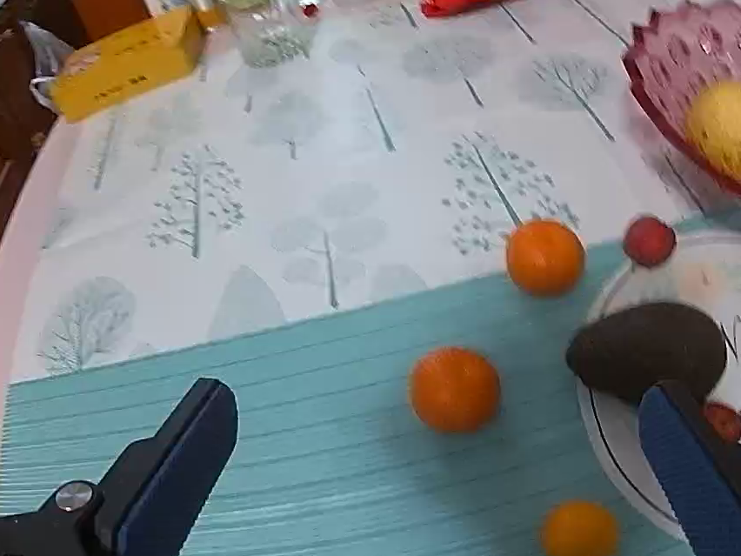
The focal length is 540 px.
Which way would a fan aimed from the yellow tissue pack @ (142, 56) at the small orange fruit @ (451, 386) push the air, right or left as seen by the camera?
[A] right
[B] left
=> A
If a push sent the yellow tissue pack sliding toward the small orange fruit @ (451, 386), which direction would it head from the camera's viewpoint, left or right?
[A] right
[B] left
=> A
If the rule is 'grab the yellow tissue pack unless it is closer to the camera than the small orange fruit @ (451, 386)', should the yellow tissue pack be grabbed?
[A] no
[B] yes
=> B
